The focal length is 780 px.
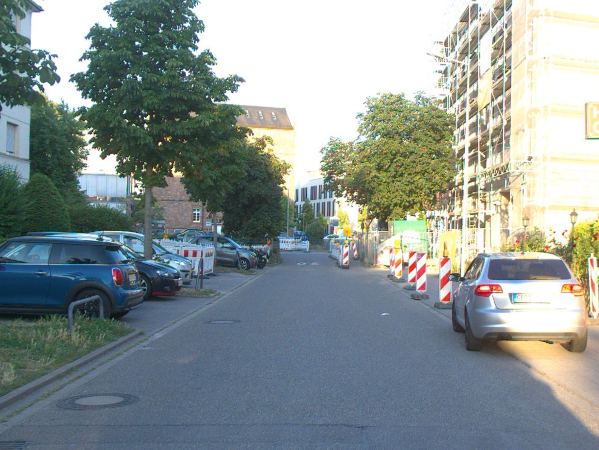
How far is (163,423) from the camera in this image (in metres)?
6.86

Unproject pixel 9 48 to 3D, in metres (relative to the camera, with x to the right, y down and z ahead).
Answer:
(-2.96, -1.72, 8.20)

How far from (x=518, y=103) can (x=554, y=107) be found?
1.79m

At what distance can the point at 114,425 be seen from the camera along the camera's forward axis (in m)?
6.84

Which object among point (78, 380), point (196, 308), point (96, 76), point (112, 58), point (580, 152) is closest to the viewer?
point (78, 380)

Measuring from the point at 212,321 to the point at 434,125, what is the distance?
3399 cm

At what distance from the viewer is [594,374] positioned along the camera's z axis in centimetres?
959

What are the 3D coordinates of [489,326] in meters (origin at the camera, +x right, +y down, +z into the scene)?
(2.66, 1.35, 10.80)

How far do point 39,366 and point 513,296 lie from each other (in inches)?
245

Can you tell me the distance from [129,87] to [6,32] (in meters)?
12.1

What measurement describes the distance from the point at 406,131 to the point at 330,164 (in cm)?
567

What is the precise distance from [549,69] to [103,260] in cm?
2661

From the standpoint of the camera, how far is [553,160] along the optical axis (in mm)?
34842

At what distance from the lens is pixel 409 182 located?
46111 mm

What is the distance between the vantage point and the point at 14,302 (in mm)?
13550

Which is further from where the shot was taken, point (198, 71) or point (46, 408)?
point (198, 71)

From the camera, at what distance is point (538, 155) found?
33.5 metres

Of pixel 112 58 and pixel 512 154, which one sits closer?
pixel 112 58

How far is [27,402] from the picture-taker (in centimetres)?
764

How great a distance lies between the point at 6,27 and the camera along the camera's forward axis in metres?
8.09

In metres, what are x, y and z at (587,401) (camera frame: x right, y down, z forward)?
(3.04, 1.77, 8.08)

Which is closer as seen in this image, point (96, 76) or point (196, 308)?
point (196, 308)

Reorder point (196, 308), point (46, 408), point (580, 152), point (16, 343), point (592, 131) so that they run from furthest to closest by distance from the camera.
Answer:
point (580, 152) > point (196, 308) > point (592, 131) > point (16, 343) > point (46, 408)
